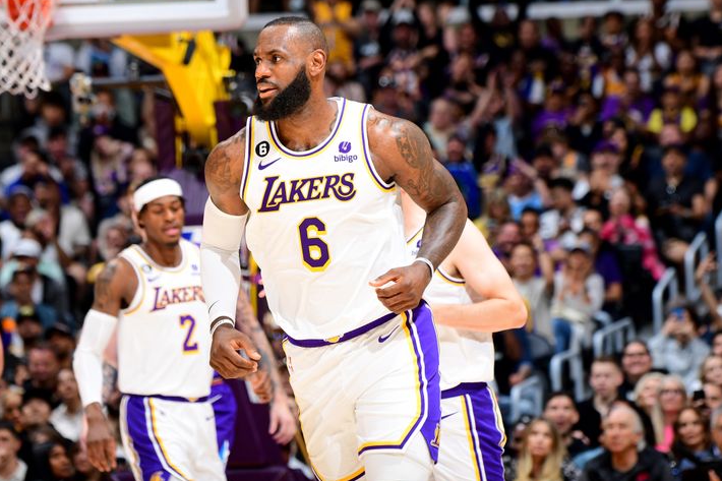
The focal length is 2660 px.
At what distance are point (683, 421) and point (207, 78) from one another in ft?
13.8

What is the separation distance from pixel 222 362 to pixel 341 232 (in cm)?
73

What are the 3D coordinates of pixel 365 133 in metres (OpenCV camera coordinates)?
(0.02, -0.44, 11.06)

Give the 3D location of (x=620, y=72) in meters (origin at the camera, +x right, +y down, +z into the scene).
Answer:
(3.06, -1.98, 31.30)

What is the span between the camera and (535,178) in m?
28.2

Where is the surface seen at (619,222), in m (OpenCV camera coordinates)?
(2.53, -0.18, 25.98)

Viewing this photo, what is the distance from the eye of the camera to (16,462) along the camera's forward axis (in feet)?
64.5

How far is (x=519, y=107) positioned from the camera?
31.3 metres

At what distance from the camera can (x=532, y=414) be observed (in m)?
21.6

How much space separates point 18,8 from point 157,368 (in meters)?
3.13

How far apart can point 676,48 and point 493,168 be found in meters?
3.95

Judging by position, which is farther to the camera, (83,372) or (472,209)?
(472,209)

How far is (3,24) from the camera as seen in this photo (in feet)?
56.8

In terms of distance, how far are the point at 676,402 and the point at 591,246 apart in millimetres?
5468

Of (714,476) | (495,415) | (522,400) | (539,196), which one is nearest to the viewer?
(495,415)

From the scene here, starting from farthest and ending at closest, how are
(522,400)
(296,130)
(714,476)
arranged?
(522,400) > (714,476) > (296,130)

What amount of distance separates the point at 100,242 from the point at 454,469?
49.9ft

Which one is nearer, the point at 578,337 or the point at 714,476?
the point at 714,476

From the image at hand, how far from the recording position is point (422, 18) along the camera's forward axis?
112ft

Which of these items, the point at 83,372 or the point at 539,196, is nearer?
the point at 83,372

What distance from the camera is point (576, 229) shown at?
26.5 meters

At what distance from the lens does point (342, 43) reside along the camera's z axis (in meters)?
34.5

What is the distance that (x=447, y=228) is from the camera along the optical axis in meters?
11.2
